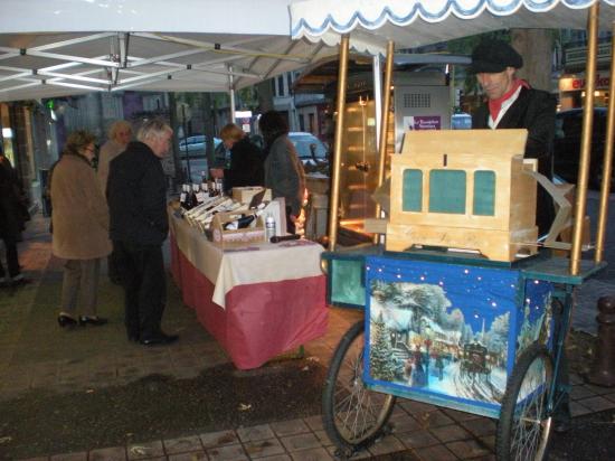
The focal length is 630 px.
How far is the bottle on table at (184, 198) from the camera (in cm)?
679.7
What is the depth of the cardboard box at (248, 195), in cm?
559.2
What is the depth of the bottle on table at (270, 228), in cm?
494.9
